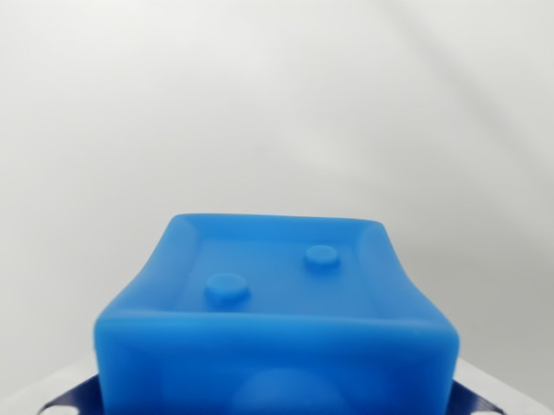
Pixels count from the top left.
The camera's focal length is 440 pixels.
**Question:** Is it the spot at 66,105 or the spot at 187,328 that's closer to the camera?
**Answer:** spot at 187,328

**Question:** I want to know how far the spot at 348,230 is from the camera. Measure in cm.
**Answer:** 10.4

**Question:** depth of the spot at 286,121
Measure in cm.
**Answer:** 19.8

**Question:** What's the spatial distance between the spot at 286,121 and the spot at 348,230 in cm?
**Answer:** 10.5

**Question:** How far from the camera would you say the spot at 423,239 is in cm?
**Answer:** 21.5

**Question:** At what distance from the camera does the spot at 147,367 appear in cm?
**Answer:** 6.9

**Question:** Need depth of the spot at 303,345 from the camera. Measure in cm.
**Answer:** 6.8

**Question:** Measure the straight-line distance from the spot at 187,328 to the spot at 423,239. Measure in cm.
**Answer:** 17.0

